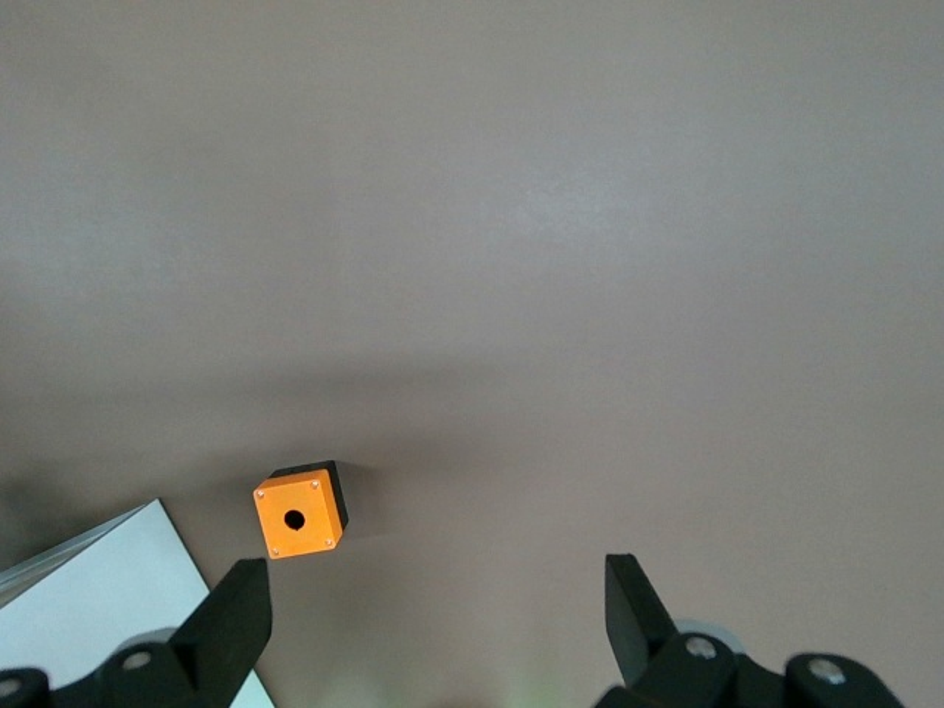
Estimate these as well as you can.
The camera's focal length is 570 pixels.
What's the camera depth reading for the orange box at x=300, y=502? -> The depth of the orange box at x=300, y=502 is 582 mm.
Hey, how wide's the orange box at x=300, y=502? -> Side to side, the width of the orange box at x=300, y=502 is about 84 mm.
